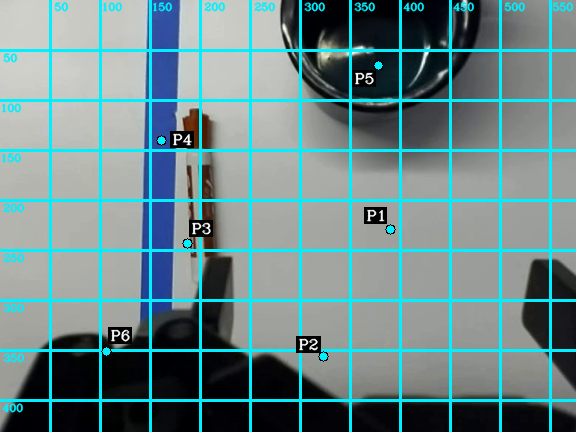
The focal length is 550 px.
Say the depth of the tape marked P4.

39.2 centimetres

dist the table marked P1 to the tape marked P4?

17.5 centimetres

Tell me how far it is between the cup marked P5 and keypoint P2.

20.2 centimetres

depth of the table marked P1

37.8 centimetres

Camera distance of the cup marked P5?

36.5 centimetres

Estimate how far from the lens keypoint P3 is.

39.3 centimetres

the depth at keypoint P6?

10.7 centimetres

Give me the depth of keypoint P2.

38.4 centimetres

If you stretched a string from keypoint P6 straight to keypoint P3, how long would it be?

28.9 centimetres

